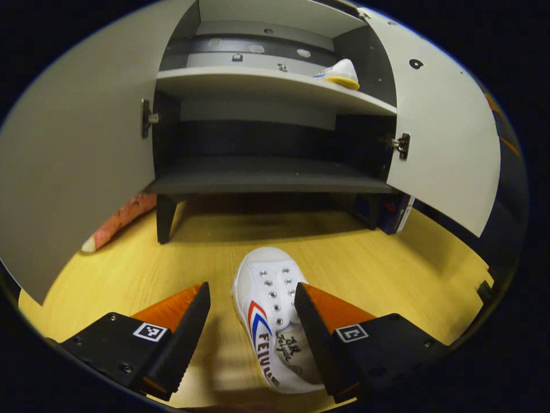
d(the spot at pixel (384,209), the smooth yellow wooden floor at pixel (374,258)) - 5.8in
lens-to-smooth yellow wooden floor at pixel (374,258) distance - 11.6in
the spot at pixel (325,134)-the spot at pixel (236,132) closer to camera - the spot at pixel (236,132)
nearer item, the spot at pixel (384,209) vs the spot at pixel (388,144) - the spot at pixel (388,144)
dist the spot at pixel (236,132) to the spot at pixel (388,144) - 14.8in
